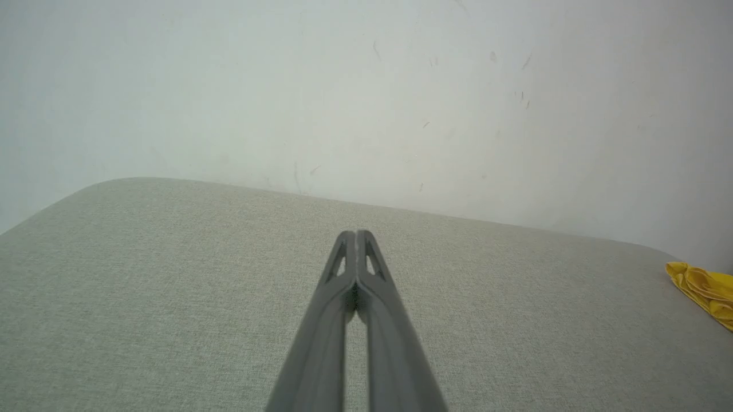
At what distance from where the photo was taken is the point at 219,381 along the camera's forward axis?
0.180 meters

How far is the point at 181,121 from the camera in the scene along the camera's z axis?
523 mm

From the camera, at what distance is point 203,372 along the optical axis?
0.183 m

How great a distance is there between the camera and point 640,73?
495 millimetres

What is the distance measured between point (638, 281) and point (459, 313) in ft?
0.995

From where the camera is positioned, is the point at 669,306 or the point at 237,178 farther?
the point at 237,178

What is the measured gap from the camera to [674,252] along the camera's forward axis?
70.5 centimetres

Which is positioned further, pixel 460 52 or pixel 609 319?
pixel 460 52

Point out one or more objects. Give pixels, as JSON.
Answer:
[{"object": "garment", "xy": [704, 288]}]

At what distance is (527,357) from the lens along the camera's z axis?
9.07 inches

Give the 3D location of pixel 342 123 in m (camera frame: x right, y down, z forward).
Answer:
(-0.043, -0.140, 0.532)

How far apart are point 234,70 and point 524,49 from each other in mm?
497

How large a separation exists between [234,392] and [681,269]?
0.581 meters

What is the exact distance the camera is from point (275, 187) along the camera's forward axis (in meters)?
0.594

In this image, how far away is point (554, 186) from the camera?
606 millimetres

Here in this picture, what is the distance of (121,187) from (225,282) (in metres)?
0.290

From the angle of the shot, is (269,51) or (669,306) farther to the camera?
(269,51)

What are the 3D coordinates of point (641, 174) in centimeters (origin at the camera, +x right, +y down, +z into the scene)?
(60.1, -5.1, 59.8)
